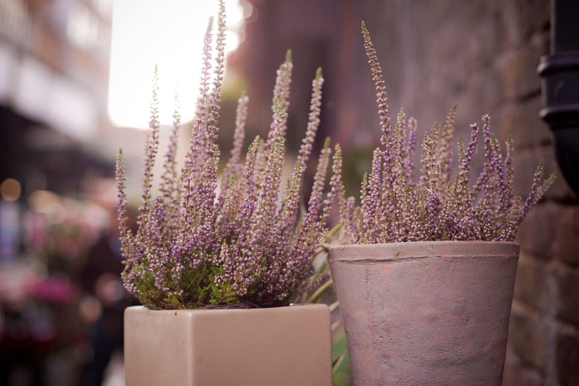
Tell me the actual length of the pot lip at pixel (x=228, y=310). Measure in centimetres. Probably 15.5 cm.
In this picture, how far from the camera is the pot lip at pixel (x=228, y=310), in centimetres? Looks like 55.7 cm.
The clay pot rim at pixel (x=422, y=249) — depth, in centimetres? 54.8 cm.
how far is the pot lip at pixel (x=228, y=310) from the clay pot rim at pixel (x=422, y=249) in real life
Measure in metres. Roughly 0.147 m.
